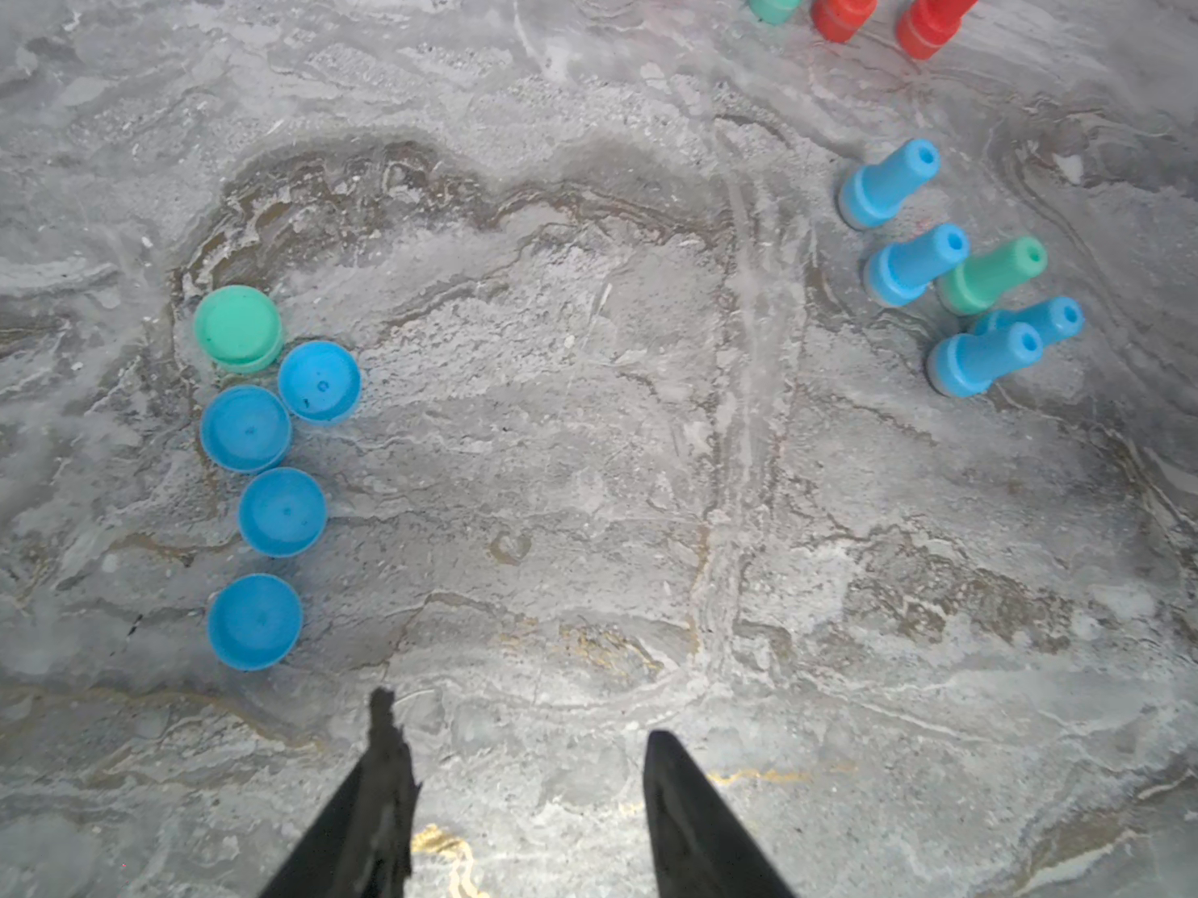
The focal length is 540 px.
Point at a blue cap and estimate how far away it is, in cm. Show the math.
Pixel: (257, 610)
Endpoints: (238, 579), (272, 664)
Apparent span = sqrt((272 - 238)**2 + (664 - 579)**2) = 92 px
Real span ~ 2.6 cm
Depth = focal length * real span / apparent span = 540 * 2.6 / 92 = 15.3 cm
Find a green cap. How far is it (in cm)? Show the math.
Pixel: (240, 334)
Endpoints: (219, 288), (260, 369)
Apparent span = sqrt((260 - 219)**2 + (369 - 288)**2) = 91 px
Real span ~ 2.9 cm
Depth = focal length * real span / apparent span = 540 * 2.9 / 91 = 17.2 cm
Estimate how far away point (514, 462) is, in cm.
19.9
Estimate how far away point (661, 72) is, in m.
0.25
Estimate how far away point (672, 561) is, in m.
0.21
